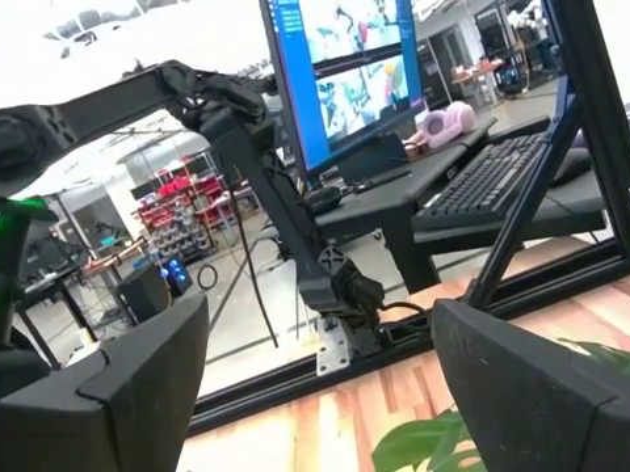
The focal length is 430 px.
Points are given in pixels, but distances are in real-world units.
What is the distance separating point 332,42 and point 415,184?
354 mm

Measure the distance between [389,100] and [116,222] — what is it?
3993 mm

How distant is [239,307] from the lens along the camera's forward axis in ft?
12.067

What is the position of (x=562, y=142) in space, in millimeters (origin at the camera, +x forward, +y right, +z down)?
(520, 289, -110)

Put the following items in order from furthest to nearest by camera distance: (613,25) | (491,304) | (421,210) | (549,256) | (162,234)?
(162,234)
(613,25)
(421,210)
(549,256)
(491,304)

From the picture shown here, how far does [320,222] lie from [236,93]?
18.55 inches

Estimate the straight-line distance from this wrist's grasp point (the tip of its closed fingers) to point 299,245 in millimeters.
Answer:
426

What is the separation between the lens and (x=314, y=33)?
86.9 centimetres

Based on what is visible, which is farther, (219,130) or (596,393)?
(219,130)

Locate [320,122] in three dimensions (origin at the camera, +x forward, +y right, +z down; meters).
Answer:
(0.885, 0.010, -0.235)

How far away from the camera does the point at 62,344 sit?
385.0 cm

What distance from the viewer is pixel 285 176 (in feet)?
1.731

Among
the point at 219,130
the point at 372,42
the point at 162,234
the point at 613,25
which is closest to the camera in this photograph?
the point at 219,130

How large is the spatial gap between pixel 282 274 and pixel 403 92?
2.972 m

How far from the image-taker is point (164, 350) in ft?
0.247

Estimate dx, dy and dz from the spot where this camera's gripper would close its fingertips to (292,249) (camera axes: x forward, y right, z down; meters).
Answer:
(0.434, -0.032, -0.003)

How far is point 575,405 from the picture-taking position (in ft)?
0.210

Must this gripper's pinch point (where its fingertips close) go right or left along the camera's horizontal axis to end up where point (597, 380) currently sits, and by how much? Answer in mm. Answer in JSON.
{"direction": "right", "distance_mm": 41}

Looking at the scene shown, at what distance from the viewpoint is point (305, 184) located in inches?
34.09

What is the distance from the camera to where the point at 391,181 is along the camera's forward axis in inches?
39.14

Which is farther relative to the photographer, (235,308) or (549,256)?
(235,308)

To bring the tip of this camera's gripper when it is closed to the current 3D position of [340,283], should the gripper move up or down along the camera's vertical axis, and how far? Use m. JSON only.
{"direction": "down", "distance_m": 0.042}

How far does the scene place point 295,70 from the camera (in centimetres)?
82.0

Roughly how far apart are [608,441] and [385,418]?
47.3cm

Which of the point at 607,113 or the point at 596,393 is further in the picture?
the point at 607,113

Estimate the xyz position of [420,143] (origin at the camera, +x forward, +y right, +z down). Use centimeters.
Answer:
(114.9, 27.6, -24.5)

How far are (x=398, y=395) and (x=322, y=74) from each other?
2.140ft
